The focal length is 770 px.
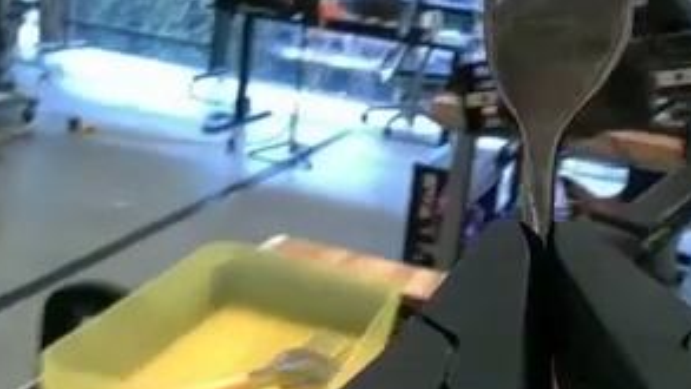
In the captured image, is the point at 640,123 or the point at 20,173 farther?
the point at 20,173

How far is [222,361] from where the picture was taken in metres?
0.67

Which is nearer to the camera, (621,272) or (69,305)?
(621,272)

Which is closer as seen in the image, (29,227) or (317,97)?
(29,227)

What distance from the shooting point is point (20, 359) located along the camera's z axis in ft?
7.24

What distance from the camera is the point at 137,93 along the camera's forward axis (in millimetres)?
5040

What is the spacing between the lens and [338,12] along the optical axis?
425.9cm

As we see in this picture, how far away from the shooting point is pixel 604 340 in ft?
0.24

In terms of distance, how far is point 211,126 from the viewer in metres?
4.58

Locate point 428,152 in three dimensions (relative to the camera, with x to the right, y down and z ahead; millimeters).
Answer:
(508, -258, 4595)

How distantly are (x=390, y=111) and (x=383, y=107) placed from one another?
0.05 meters

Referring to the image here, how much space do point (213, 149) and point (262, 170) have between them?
409mm

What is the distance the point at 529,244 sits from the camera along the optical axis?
0.10 metres

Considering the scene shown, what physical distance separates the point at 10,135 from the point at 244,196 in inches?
53.31

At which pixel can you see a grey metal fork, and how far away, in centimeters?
[536,24], 11.6 centimeters

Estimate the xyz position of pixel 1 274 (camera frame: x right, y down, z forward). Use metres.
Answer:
(-1.082, 0.247, 2.673)

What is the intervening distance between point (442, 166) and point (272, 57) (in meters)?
2.53

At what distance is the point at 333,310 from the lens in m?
0.73
